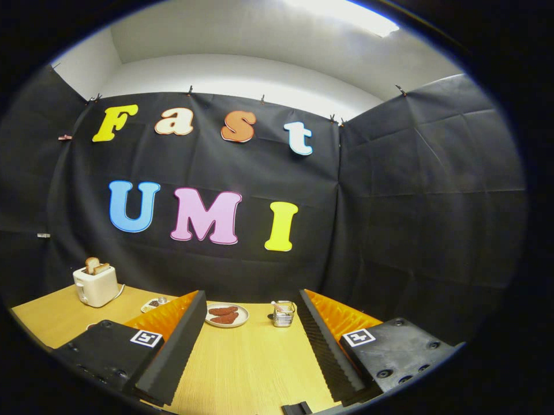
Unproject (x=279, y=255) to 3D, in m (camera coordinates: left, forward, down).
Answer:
(-0.015, 1.003, 0.301)

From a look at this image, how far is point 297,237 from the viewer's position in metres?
1.048

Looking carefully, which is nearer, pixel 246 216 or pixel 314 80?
pixel 246 216

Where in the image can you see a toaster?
(96,284)

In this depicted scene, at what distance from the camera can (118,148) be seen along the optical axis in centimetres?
77.7

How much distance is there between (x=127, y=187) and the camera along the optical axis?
787 mm

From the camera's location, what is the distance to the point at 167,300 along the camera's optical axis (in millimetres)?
684

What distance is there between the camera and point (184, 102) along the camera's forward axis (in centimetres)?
92.8

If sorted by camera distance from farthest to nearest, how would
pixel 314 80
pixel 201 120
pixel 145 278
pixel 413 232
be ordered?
pixel 314 80, pixel 201 120, pixel 145 278, pixel 413 232

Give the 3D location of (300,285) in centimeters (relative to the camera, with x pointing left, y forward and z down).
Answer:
(-14.8, 102.5, 52.1)

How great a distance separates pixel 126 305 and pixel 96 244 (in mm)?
496

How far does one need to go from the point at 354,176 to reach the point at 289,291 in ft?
2.870

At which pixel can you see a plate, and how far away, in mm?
(227, 315), 638 mm

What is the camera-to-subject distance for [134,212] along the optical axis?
78.8 centimetres

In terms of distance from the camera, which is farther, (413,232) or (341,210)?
(341,210)

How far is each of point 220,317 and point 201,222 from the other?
536mm

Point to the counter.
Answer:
(251, 369)

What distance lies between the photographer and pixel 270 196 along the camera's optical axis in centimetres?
102.8

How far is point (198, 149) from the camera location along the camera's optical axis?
933mm

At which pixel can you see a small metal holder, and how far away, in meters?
[283, 313], 0.631 meters

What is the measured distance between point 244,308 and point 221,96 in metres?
1.433
